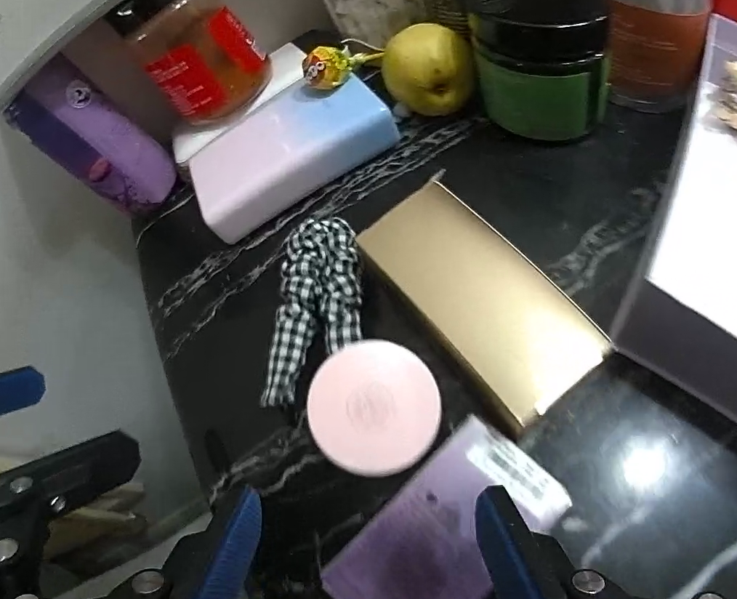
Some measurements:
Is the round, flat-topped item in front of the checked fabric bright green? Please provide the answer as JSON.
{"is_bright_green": false, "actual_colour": "pale pink"}
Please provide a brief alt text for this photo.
Gripper above assorted items on dark marble
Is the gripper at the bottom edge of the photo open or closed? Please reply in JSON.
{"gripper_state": "open"}
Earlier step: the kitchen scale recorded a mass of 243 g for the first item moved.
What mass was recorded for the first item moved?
243 g
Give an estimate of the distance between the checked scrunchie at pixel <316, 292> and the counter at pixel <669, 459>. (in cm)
17.3 cm.
